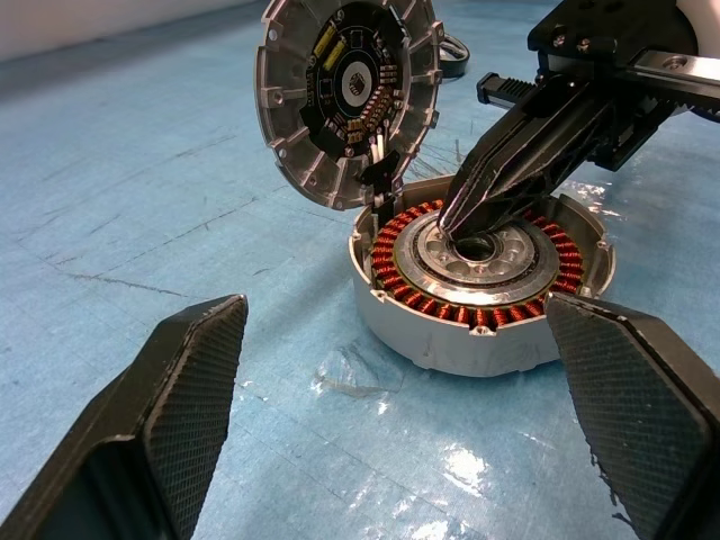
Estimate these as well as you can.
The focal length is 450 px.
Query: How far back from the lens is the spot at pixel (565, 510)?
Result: Roughly 4.8in from the viewpoint.
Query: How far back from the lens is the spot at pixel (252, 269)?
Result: Roughly 8.1in from the viewpoint.
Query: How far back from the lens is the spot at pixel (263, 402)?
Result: Roughly 6.0in from the viewpoint.
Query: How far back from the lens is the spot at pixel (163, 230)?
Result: Roughly 9.2in from the viewpoint.
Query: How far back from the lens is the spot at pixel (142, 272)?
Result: Roughly 8.2in from the viewpoint.
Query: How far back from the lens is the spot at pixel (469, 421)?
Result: Roughly 5.7in from the viewpoint.
